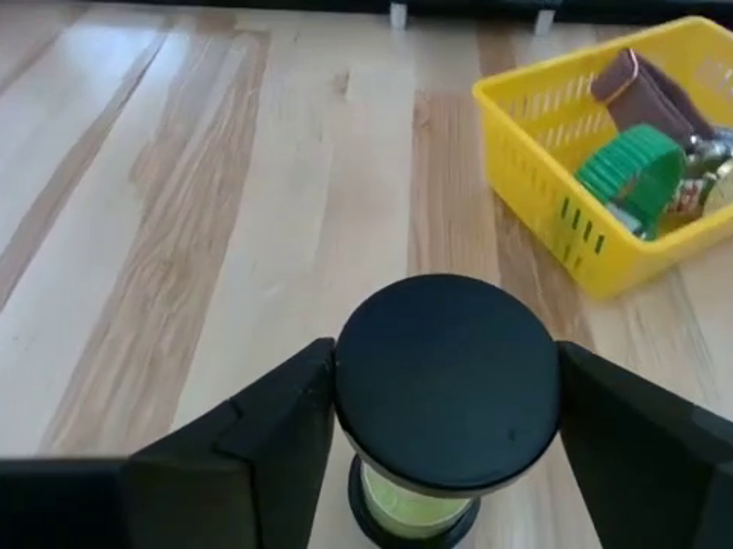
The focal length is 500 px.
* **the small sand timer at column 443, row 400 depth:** 90 mm
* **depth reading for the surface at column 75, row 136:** 298 mm
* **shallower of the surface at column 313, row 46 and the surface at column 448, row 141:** the surface at column 448, row 141
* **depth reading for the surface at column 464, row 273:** 232 mm
